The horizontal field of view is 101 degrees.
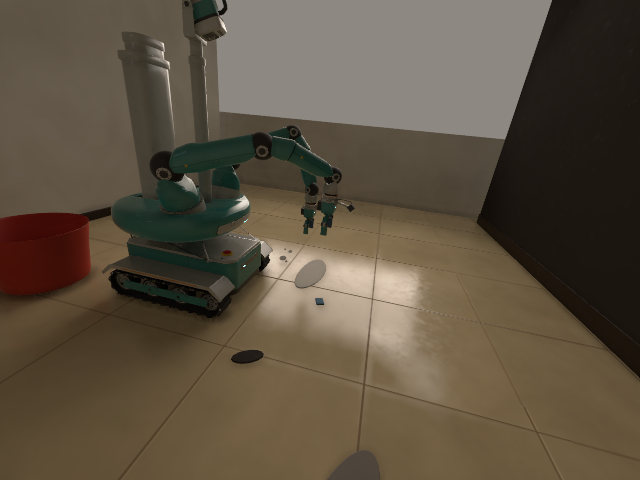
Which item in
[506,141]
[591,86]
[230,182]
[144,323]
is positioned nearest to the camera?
[144,323]

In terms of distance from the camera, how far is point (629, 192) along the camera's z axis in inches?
46.62

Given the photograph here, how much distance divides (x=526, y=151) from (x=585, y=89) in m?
0.572

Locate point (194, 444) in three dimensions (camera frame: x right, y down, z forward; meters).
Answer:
(-0.309, 0.503, 0.653)

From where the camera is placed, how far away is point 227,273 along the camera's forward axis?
109.2cm

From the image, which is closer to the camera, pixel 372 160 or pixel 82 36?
pixel 82 36

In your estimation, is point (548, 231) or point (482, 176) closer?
point (548, 231)

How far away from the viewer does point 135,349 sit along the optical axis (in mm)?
897

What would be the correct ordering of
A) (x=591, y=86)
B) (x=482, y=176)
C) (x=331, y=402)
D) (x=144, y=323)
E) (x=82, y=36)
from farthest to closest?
1. (x=482, y=176)
2. (x=82, y=36)
3. (x=591, y=86)
4. (x=144, y=323)
5. (x=331, y=402)

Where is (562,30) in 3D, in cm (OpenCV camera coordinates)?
(175.7, -151.7, 192.1)

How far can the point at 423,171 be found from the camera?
9.734 feet

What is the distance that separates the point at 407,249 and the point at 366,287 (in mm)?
704

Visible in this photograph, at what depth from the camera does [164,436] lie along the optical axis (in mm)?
663

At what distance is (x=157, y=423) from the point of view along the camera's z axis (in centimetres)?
68.9

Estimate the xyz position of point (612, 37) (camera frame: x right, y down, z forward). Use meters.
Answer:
(1.592, -1.102, 1.443)

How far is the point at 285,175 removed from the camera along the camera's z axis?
335.6cm

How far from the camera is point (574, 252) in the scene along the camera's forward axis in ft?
4.713

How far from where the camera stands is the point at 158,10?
2120 millimetres

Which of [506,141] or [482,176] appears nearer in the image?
[506,141]

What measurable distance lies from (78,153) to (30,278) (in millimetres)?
1095

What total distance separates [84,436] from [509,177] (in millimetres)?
2966

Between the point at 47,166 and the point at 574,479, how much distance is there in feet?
8.766

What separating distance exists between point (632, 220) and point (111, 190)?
10.057 feet
